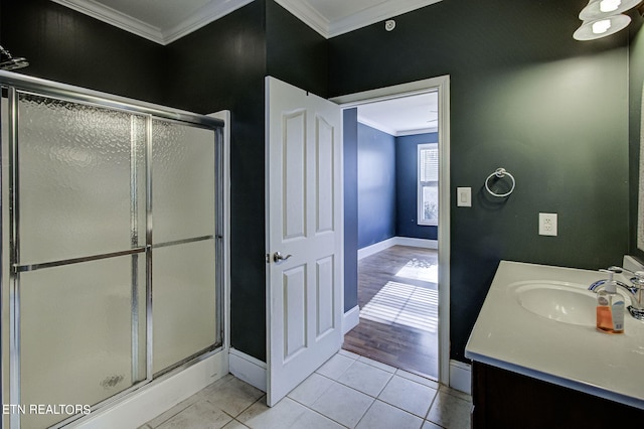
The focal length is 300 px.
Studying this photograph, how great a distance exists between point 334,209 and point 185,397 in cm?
166

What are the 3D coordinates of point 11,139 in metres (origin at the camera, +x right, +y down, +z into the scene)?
(-1.35, -0.33, 1.30)

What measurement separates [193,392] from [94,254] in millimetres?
1114

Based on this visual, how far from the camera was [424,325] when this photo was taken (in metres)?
2.96

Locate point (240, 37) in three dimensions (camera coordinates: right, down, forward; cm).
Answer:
(-57, -124, 211)

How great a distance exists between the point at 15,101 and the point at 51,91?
139mm

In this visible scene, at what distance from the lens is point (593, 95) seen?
5.19ft

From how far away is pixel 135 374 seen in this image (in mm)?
1759

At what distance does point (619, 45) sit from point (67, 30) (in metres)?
3.45

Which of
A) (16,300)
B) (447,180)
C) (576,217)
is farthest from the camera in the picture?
(447,180)

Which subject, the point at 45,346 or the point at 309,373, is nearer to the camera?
the point at 45,346

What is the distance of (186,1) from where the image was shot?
7.16 feet

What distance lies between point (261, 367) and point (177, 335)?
0.60 m

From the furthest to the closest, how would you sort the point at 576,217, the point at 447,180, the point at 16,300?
1. the point at 447,180
2. the point at 576,217
3. the point at 16,300

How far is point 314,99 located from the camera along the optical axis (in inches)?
85.1

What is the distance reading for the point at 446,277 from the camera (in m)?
2.02

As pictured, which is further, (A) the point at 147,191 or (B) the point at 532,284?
(A) the point at 147,191

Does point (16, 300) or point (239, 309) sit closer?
point (16, 300)

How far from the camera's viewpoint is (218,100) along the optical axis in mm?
2295

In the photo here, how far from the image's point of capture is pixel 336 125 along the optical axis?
243 cm

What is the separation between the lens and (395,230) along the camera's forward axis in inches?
288

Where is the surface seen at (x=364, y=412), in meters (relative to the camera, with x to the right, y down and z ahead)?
(0.26, 1.21, 1.82)

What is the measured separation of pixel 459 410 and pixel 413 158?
19.5 feet
